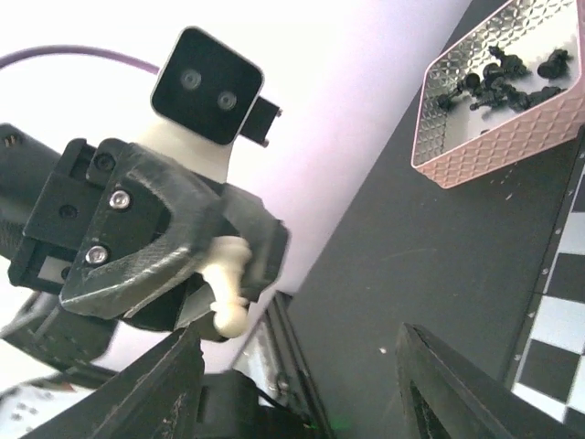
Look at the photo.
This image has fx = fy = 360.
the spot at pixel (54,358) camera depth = 0.24 m
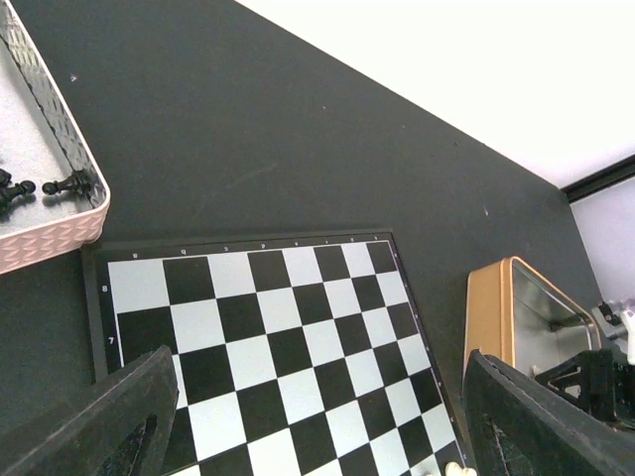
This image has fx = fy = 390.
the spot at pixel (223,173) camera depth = 0.33 m
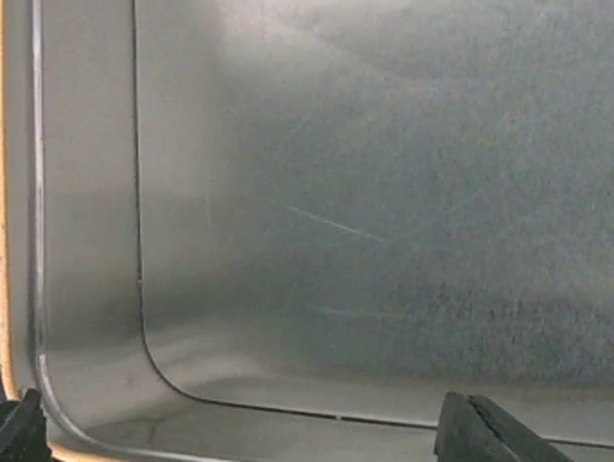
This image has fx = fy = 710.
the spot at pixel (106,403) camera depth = 0.17 m
